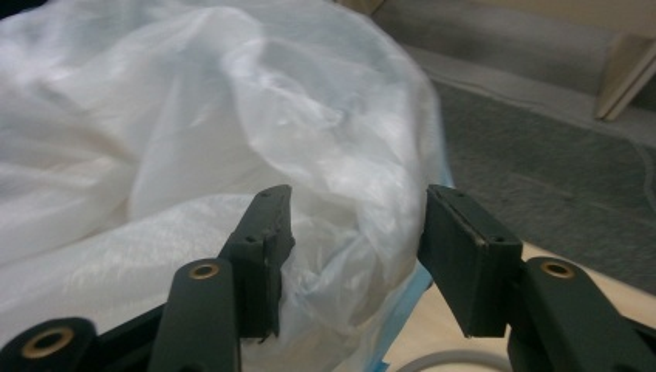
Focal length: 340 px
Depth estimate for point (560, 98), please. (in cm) 140
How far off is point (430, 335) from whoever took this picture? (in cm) 31
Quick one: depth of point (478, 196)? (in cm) 114
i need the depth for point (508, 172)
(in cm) 119
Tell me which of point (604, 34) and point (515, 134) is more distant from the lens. point (604, 34)
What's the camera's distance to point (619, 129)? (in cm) 128
